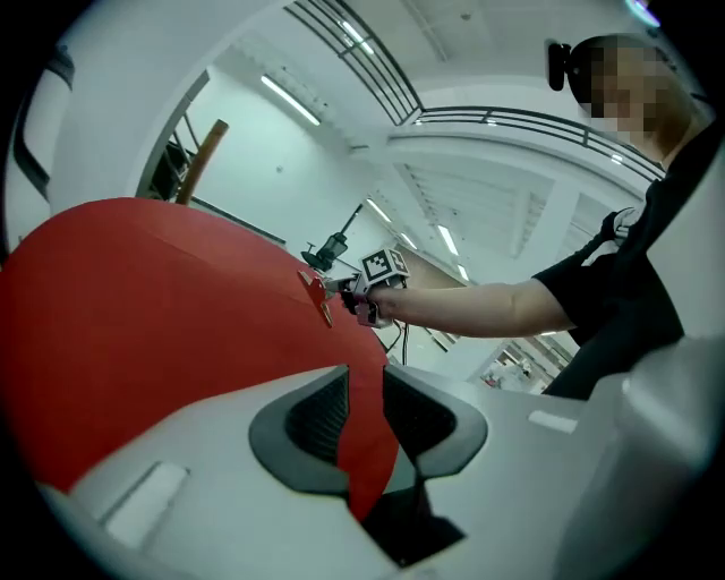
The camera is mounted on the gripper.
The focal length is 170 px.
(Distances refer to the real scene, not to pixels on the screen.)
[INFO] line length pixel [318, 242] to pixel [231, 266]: 13 ft
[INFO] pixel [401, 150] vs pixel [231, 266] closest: pixel [231, 266]
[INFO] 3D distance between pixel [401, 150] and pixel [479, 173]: 4 ft
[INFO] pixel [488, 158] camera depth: 4 ft
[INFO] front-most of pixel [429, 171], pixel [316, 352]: pixel [316, 352]
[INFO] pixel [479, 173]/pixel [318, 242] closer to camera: pixel [479, 173]
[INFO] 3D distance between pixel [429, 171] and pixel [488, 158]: 5 ft
